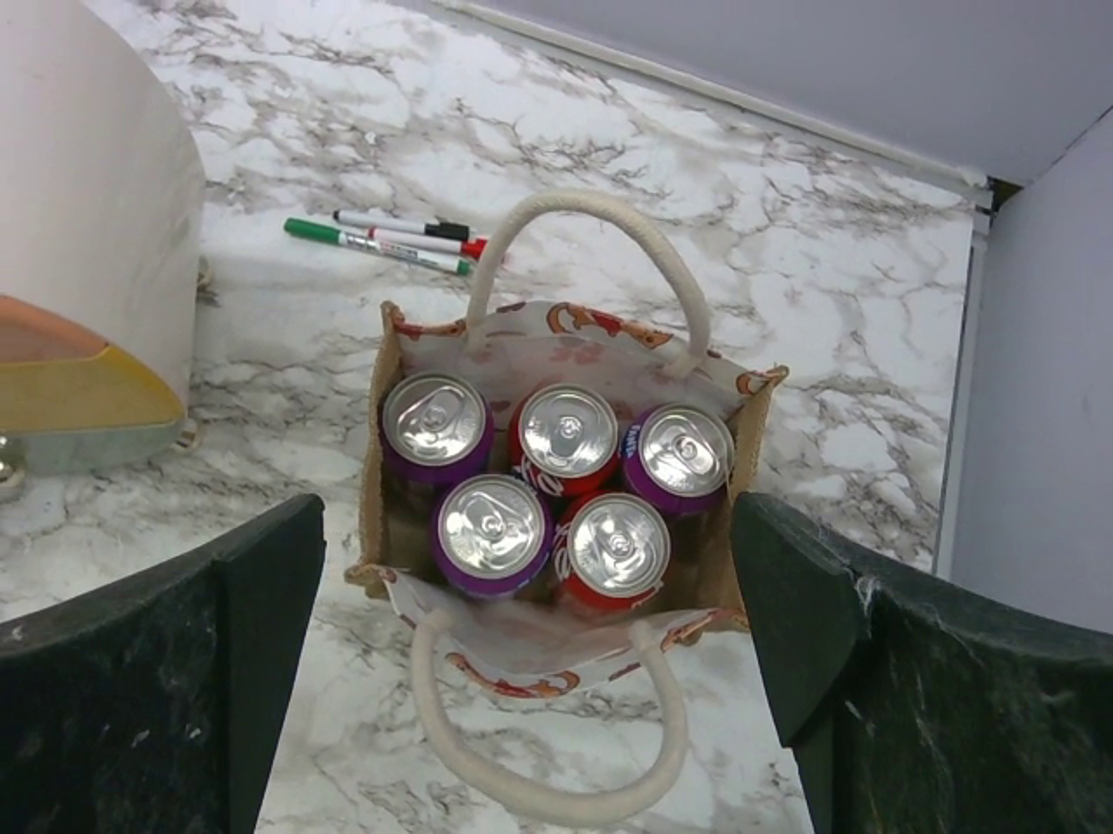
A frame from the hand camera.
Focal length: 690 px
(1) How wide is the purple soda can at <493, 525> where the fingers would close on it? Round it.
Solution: 6 centimetres.
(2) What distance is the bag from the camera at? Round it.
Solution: 38 centimetres.
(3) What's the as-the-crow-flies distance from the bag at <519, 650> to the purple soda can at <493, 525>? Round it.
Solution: 8 centimetres.
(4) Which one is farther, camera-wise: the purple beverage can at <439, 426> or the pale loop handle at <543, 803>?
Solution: The purple beverage can.
